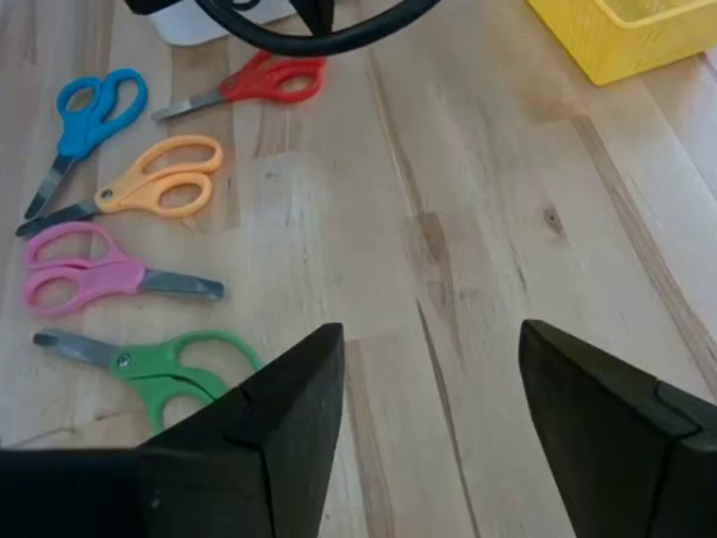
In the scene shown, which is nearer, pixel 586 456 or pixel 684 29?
pixel 586 456

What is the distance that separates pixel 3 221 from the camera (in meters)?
0.31

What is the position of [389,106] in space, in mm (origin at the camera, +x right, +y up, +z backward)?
(20, 105, -314)

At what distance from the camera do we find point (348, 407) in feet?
0.76

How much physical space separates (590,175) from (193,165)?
0.24 metres

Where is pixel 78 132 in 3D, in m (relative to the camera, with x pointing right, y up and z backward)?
(-0.178, 0.087, -0.322)

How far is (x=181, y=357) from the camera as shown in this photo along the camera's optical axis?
0.25m

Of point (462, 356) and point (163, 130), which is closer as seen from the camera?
point (462, 356)

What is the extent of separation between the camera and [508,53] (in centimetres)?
32.5

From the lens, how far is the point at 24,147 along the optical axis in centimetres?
33.2

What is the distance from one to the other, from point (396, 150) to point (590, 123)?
0.400 feet

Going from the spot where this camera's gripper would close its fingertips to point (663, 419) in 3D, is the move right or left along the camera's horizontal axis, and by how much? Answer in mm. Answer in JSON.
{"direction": "right", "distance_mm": 22}

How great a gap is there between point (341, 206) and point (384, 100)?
3.37 inches

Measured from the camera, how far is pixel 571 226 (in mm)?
259

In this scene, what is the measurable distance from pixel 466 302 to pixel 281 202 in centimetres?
12.2

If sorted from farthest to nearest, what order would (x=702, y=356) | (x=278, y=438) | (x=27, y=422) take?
1. (x=27, y=422)
2. (x=702, y=356)
3. (x=278, y=438)

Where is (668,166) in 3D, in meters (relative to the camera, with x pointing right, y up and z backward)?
(0.181, 0.060, -0.269)

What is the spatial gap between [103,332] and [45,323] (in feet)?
0.11

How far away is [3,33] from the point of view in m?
0.39

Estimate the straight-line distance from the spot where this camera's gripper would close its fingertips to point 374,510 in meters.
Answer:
0.13

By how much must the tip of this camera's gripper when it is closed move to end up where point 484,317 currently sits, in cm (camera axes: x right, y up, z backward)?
(4.5, -0.7, -13.3)

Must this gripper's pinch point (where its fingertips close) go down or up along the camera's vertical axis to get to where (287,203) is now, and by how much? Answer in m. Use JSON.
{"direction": "up", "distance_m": 0.056}

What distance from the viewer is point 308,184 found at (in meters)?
0.29

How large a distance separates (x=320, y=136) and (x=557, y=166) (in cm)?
14.6

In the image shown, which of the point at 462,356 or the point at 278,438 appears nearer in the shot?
the point at 278,438

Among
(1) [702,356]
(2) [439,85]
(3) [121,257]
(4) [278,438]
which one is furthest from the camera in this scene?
(2) [439,85]

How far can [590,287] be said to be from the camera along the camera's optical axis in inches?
9.51
